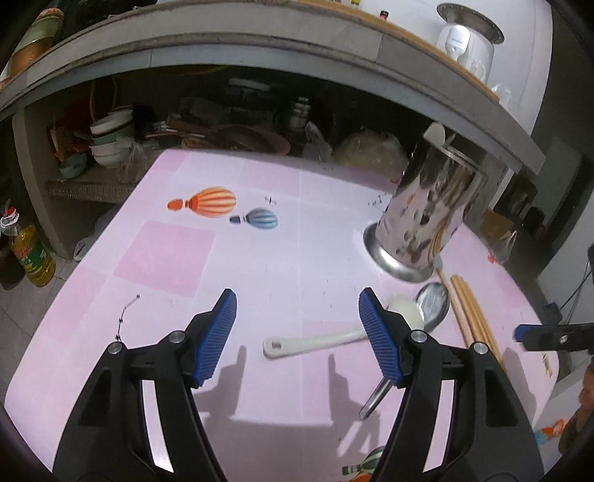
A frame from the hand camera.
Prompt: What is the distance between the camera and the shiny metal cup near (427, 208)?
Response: 0.224 metres

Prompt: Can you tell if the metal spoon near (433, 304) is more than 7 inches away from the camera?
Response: yes

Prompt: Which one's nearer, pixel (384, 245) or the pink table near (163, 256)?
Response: the pink table near (163, 256)

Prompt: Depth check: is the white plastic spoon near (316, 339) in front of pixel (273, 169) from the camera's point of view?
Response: yes

